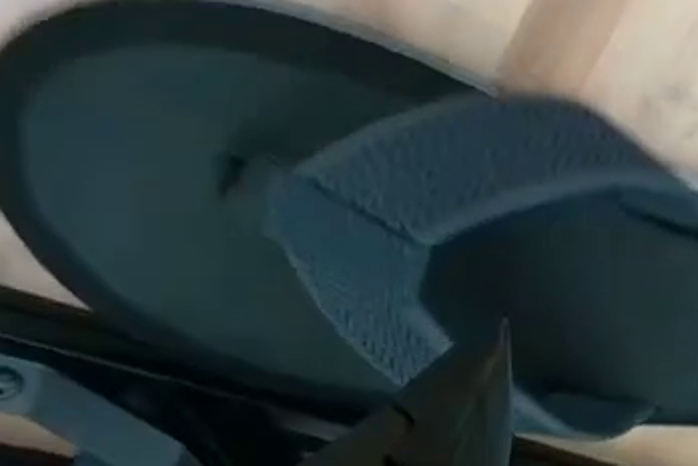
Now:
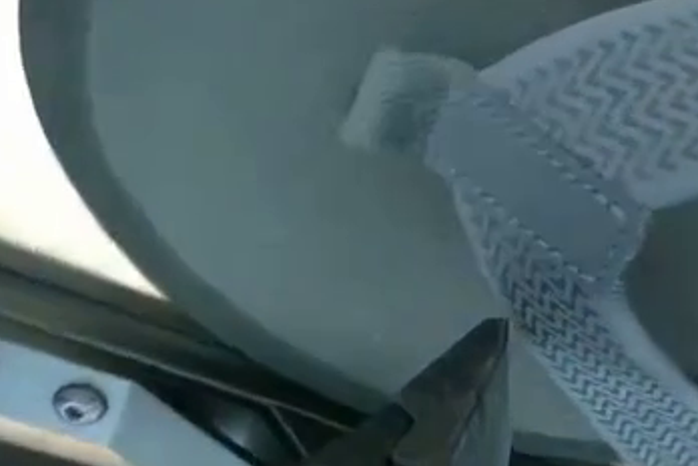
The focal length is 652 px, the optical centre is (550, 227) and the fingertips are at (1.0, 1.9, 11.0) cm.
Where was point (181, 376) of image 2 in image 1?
[87, 360]
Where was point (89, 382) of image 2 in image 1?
[8, 367]
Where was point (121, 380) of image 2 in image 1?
[34, 364]
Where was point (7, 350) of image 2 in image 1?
out of view
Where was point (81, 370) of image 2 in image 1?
[0, 358]
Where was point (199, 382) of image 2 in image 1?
[103, 364]
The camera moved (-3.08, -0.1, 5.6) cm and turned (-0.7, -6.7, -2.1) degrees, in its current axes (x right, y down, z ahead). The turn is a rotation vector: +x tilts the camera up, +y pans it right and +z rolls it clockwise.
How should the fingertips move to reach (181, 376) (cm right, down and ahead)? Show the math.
Match in image 1: (87, 360)
Lens distortion: small
With the camera's turn undone = (87, 360) rotated by (0.7, 6.7, 2.1) degrees = (190, 328)
Disparity in y = 328 - 376 = -48 px
Pixels from centre = 328 - 227 = 101 px
Depth = (focal length * move down - pixels from centre * move ahead) / disparity = (652 * (-0.1) - 101 * 5.6) / (-48) = (-65.2 - 565.6) / (-48) = -630.8 / (-48) = 13.1 cm
Right of the camera = (x - centre x) * depth / focal length = (181 - 550) * 13.1 / 652 = -7.4 cm
Down from the camera = (y - centre y) * depth / focal length = (376 - 227) * 13.1 / 652 = 3.0 cm
From the fingertips = (right, down, depth) - fingertips = (-7.4, 3.0, 13.1) - (1.0, 1.9, 11.0) = (-8.4, 1.1, 2.1) cm
Is that point where the fingertips would close? no
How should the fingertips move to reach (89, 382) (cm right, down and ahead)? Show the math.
Match in image 1: (8, 367)
Lens distortion: small
With the camera's turn undone = (8, 367) rotated by (0.7, 6.7, 2.1) degrees = (123, 331)
Disparity in y = 331 - 382 = -51 px
Pixels from centre = 331 - 227 = 104 px
Depth = (focal length * move down - pixels from centre * move ahead) / disparity = (652 * (-0.1) - 104 * 5.6) / (-51) = (-65.2 - 582.4) / (-51) = -647.6 / (-51) = 12.7 cm
Right of the camera = (x - centre x) * depth / focal length = (89 - 550) * 12.7 / 652 = -9.0 cm
Down from the camera = (y - centre y) * depth / focal length = (382 - 227) * 12.7 / 652 = 3.0 cm
From the fingertips = (right, down, depth) - fingertips = (-9.0, 3.0, 12.7) - (1.0, 1.9, 11.0) = (-10.0, 1.1, 1.7) cm
Is that point where the fingertips would close? no
